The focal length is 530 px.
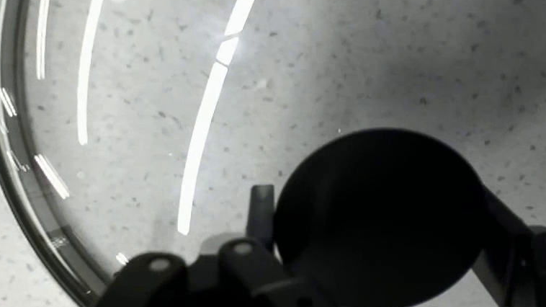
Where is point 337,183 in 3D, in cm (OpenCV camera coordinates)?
(1.7, 0.8, 14.3)

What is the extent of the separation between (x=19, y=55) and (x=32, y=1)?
21 millimetres

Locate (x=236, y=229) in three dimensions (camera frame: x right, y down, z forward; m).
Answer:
(-0.016, 0.032, 0.224)

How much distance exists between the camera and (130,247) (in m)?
0.231

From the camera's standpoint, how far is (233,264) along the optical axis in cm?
11.5

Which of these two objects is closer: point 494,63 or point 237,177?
point 494,63

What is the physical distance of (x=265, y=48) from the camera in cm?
19.0

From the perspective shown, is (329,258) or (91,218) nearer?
(329,258)

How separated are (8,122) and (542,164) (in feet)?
0.685

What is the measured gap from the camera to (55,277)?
229mm

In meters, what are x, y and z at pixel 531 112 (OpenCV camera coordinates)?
(0.096, -0.015, 0.196)

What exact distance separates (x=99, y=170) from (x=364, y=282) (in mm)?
121

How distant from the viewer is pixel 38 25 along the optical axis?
19.0 cm

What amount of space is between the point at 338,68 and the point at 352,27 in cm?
1.6

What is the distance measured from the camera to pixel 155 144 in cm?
20.8

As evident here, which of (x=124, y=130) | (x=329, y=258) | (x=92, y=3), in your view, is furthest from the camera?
(x=124, y=130)

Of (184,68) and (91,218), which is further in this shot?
(91,218)

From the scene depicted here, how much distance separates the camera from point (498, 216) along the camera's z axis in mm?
141

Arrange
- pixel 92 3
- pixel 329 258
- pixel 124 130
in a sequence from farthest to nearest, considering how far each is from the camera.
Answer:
pixel 124 130, pixel 92 3, pixel 329 258

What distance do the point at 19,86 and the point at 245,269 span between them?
0.447 feet

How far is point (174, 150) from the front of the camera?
20.9 centimetres

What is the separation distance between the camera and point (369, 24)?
0.607 ft

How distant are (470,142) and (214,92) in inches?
3.93
